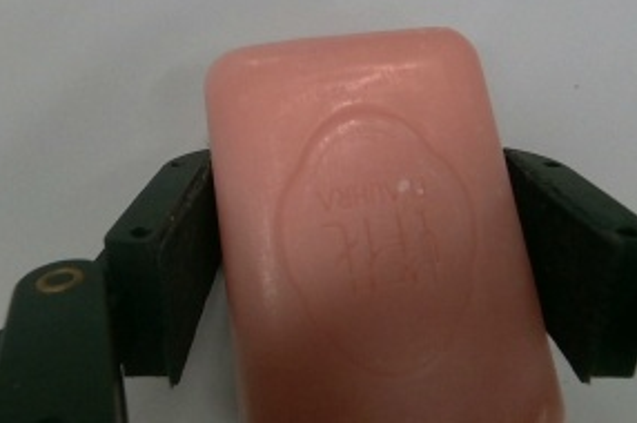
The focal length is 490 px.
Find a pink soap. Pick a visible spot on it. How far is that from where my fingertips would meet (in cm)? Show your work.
Where the fingertips would meet: pixel (348, 188), depth ≈ 11.4 cm
Pink soap: pixel (388, 326), depth ≈ 7.0 cm
Forward = object depth − fingertip depth = 7.0 − 11.4 = -4.4 cm
Right of the fingertips ≈ 0.2 cm
Down from the fingertips ≈ 1.7 cm
Total distance = √(forward² + right² + down²) = √((-4.4)² + 0.2² + 1.7²) = 4.7 cm
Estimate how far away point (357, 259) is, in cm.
7.1
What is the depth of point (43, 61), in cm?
11.6
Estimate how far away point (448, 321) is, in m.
0.071
